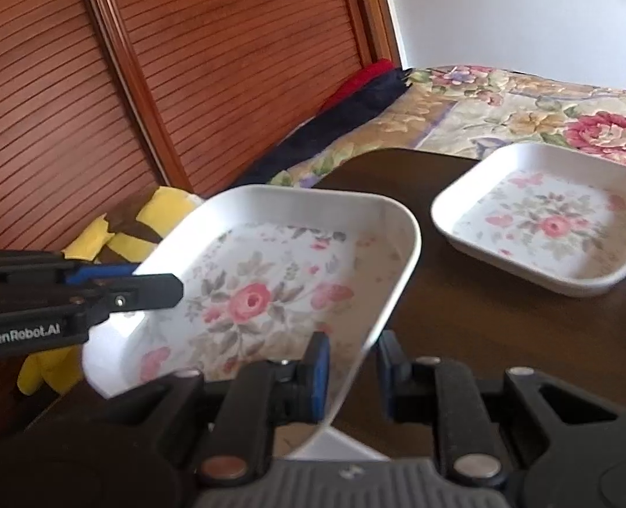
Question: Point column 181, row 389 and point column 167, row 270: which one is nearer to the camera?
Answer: Point column 181, row 389

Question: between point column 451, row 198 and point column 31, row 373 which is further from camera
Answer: Point column 31, row 373

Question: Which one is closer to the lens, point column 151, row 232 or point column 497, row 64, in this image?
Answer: Point column 151, row 232

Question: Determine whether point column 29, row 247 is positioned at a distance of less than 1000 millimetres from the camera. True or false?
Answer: True

